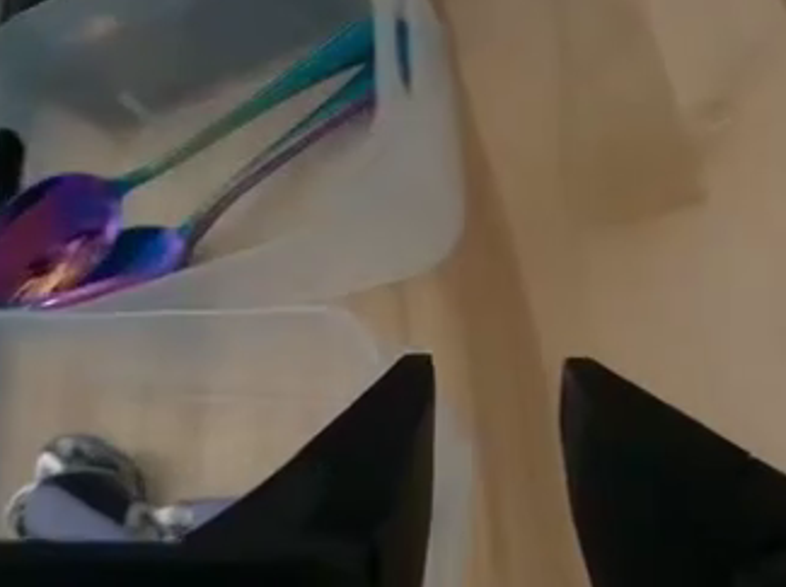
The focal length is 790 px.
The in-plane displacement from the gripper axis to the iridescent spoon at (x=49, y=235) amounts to 6.4 inches left and 1.5 inches down.
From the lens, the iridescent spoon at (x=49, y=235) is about 12.0 inches away.
